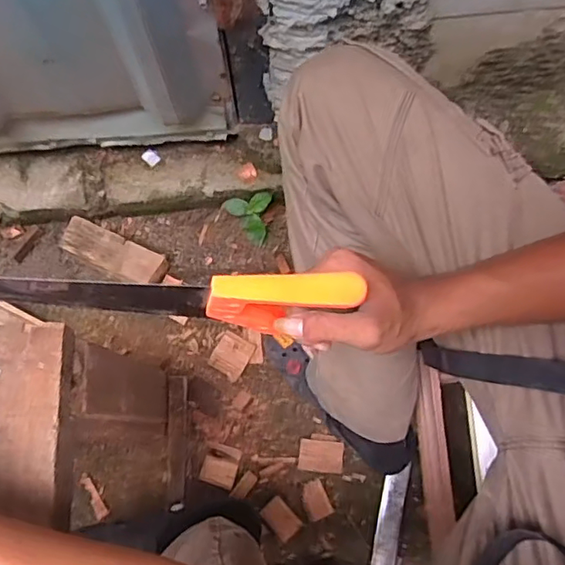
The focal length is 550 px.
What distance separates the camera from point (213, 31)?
0.61 metres

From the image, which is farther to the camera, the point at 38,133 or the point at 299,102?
the point at 38,133

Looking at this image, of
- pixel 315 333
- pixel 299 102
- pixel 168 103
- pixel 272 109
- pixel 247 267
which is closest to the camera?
pixel 315 333

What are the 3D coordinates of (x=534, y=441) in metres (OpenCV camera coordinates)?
(0.196, 0.124, 0.429)

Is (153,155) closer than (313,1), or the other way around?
(313,1)

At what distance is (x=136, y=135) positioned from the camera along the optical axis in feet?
2.57

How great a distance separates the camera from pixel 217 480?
0.77 m

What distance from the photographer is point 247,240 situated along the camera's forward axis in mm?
864

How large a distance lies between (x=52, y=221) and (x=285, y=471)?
52.1 cm

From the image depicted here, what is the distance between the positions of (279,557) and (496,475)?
0.41 meters

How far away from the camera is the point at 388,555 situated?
725mm

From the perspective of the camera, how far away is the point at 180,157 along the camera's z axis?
2.750ft

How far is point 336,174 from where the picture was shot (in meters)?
0.49

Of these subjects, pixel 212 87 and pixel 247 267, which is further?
pixel 247 267

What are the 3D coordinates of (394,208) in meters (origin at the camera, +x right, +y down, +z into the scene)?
(0.097, -0.064, 0.478)

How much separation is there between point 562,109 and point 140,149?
0.63 m

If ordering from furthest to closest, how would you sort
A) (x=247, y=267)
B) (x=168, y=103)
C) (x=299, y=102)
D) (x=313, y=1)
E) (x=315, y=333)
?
(x=247, y=267) > (x=168, y=103) > (x=313, y=1) > (x=299, y=102) > (x=315, y=333)

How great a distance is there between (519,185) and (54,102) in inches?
21.85

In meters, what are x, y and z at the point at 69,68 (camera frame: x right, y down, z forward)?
(-0.249, -0.251, 0.646)

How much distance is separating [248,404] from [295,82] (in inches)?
18.67

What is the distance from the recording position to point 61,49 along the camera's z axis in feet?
2.03

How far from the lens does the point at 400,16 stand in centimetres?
61.4

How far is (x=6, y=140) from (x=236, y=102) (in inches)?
13.18
